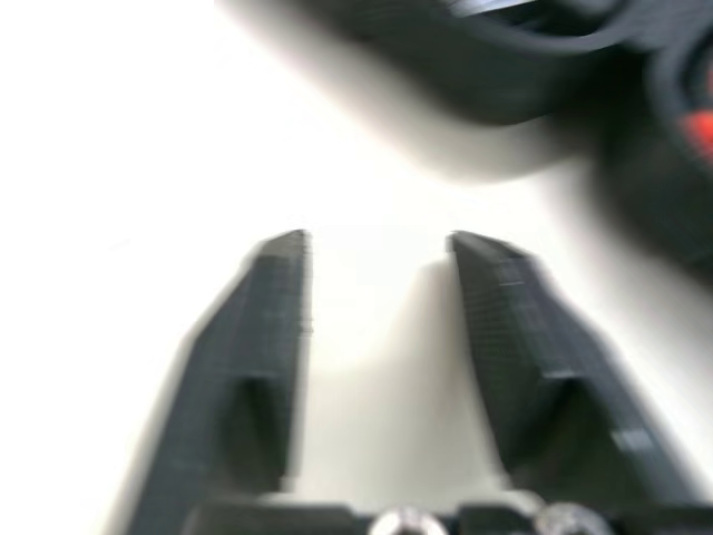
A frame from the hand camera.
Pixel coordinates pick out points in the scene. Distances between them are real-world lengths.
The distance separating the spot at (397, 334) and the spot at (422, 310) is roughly 0.9 cm.
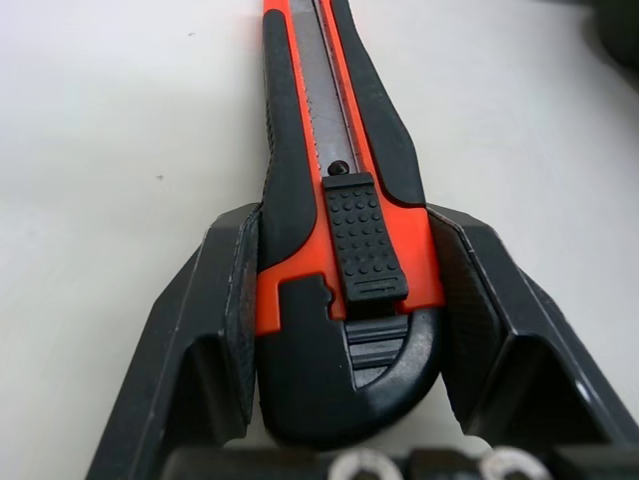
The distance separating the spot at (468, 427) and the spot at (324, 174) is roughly 5.8 cm.
